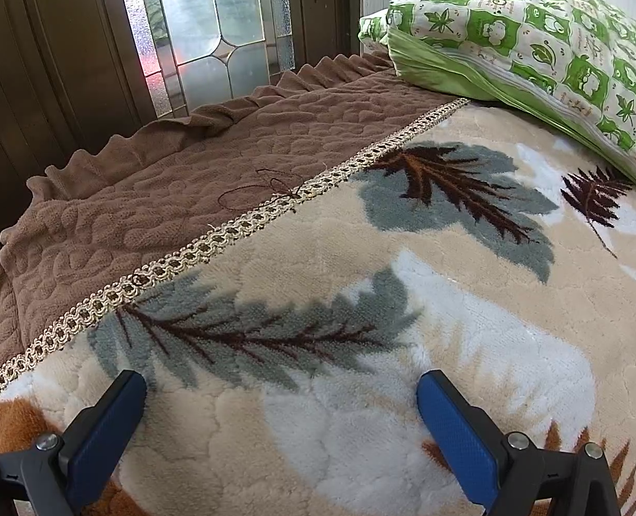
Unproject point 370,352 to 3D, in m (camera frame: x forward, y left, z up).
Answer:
(0.117, -0.021, -0.036)

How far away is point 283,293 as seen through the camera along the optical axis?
0.434 feet

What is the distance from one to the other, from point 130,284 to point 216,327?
0.050m

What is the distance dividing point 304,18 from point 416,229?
73.6cm

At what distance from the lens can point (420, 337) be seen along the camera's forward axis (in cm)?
12.2

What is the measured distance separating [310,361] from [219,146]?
0.170 meters

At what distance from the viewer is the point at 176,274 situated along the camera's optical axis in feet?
0.439

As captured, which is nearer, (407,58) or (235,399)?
(235,399)

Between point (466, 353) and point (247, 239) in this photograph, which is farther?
point (247, 239)

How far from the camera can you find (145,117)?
1.655 feet

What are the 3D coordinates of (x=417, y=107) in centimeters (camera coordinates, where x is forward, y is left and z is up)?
(25.4, -9.2, 13.5)

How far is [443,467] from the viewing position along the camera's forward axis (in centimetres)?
8.8

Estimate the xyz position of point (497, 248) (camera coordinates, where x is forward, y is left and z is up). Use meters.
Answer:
(0.159, -0.101, 0.007)

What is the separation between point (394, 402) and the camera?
105 mm

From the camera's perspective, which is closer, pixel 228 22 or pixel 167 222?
pixel 167 222

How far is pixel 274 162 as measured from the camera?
197 mm

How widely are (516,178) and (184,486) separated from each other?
270 millimetres

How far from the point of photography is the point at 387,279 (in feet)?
0.460

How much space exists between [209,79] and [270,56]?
0.551 ft

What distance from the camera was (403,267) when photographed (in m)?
0.146

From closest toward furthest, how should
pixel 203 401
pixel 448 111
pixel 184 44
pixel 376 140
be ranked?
1. pixel 203 401
2. pixel 376 140
3. pixel 448 111
4. pixel 184 44

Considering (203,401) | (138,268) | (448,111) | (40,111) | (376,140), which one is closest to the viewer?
(203,401)

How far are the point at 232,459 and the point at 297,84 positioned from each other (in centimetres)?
30.0
